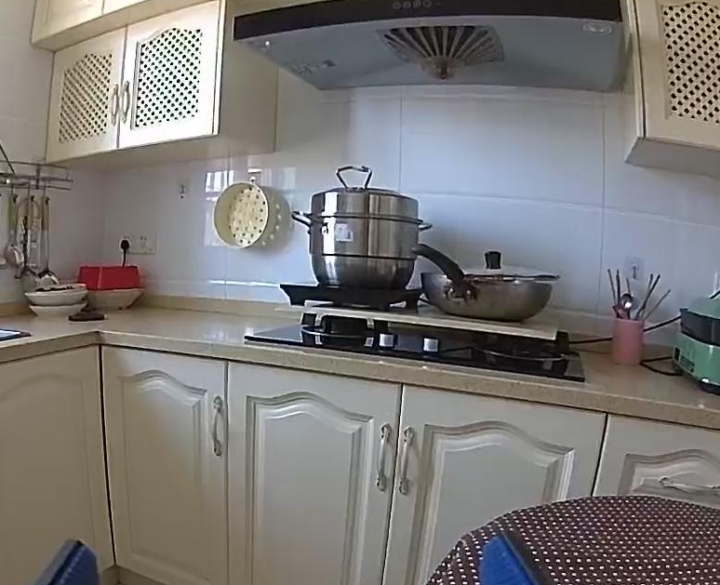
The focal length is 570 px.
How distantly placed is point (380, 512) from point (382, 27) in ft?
3.528

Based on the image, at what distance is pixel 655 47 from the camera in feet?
3.654

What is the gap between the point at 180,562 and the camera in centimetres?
134.4

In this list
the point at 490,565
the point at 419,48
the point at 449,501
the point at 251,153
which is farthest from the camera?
the point at 251,153

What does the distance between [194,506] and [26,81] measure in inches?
61.76

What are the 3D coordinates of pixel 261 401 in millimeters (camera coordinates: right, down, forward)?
(-214, 237, 1224)

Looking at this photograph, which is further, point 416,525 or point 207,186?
point 207,186

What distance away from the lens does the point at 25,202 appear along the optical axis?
5.684 ft

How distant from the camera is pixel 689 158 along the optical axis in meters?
1.230

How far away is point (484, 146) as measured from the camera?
158.6 centimetres

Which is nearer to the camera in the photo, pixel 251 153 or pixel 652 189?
pixel 652 189

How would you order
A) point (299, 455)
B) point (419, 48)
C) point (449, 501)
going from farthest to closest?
point (419, 48)
point (299, 455)
point (449, 501)

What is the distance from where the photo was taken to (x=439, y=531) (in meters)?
1.090

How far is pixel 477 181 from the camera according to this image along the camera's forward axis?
1.595 metres

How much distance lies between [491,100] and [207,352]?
1.055 metres

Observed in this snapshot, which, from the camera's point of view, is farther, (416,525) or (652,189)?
(652,189)

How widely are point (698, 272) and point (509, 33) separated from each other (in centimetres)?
79.0

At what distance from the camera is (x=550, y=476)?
1.007 meters

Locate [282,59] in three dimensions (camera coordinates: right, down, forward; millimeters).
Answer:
(-191, -640, 1463)

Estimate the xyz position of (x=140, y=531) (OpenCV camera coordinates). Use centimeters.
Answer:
(-59.7, 64.7, 138.8)

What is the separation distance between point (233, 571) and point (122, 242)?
1342 mm

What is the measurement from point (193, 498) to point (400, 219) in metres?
0.863

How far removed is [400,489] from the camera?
3.668 feet
